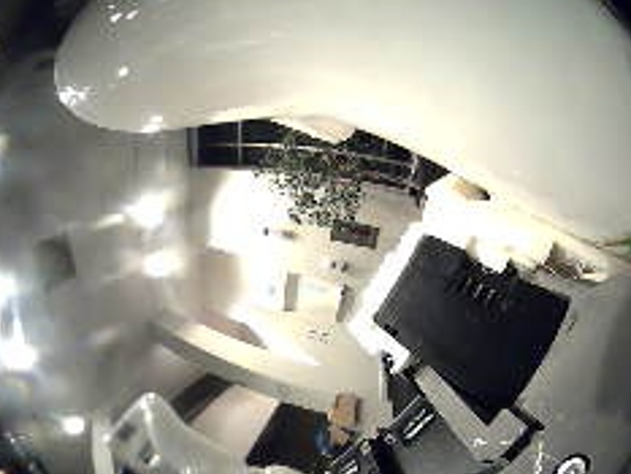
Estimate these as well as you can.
- camera depth of the spot at pixel (339,310) (feet): 11.4
- the spot at pixel (356,272) → the spot at pixel (266,326) length (feet): 6.2
- estimated 3D distance, the spot at pixel (312,399) to the spot at pixel (188,182) (feet): 12.9
- farther from lens, the spot at pixel (312,399) or the spot at pixel (242,421): spot at pixel (242,421)
- the spot at pixel (266,326) z distance from camera (feet): 11.4
